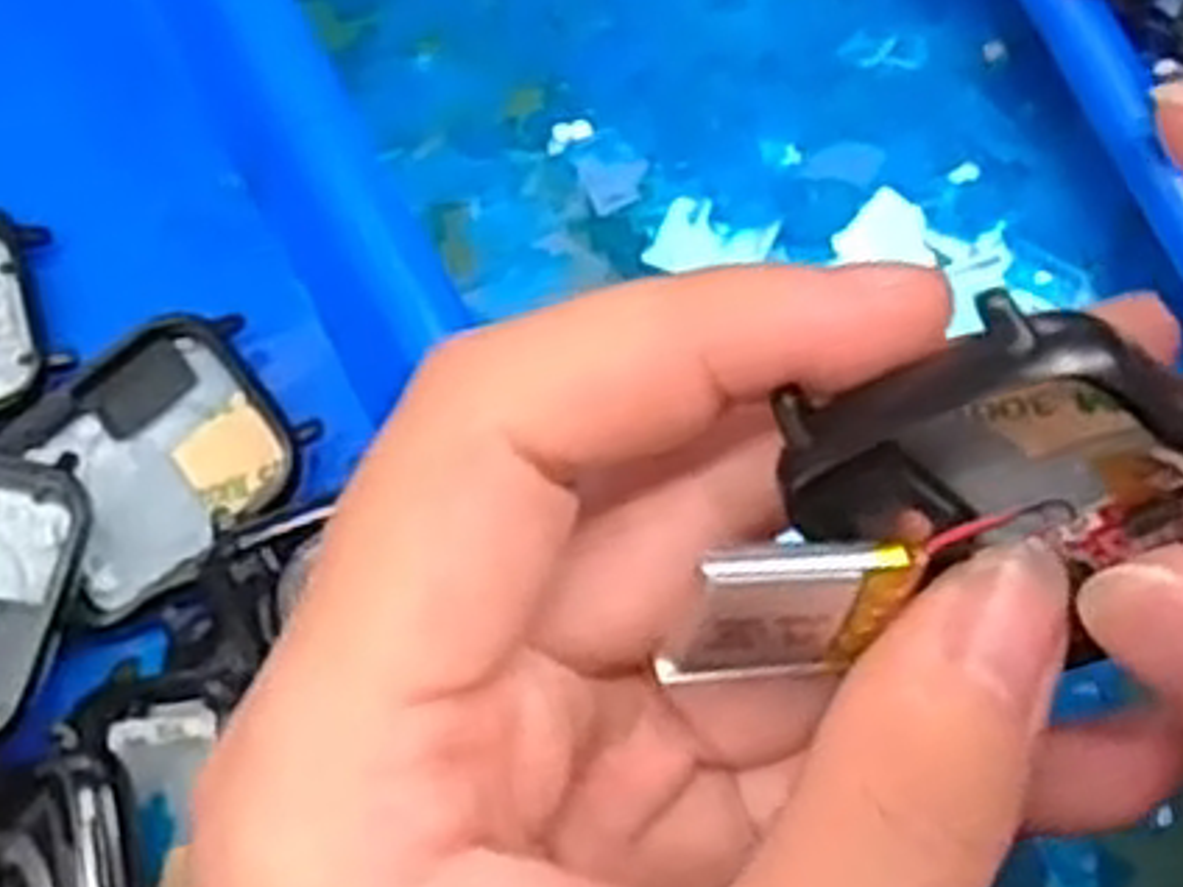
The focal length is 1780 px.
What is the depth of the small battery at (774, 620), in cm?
16.8
